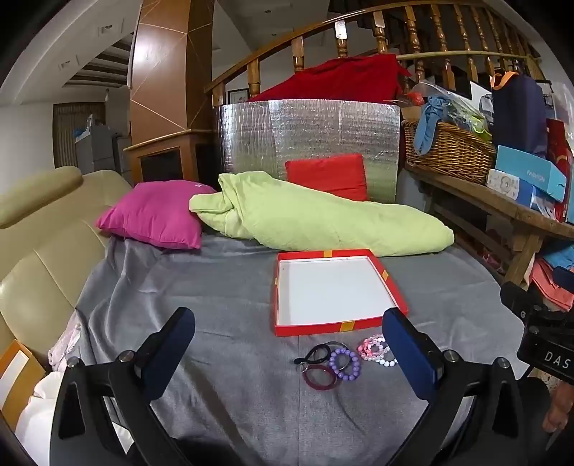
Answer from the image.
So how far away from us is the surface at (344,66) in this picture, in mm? 847 millimeters.
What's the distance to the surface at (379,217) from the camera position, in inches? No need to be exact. 25 inches.
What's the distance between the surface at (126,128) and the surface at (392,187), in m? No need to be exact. 4.93 meters.
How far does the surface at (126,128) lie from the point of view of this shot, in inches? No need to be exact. 126 inches.
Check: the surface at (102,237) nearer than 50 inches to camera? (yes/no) Yes.
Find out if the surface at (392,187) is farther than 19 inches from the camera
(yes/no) Yes.
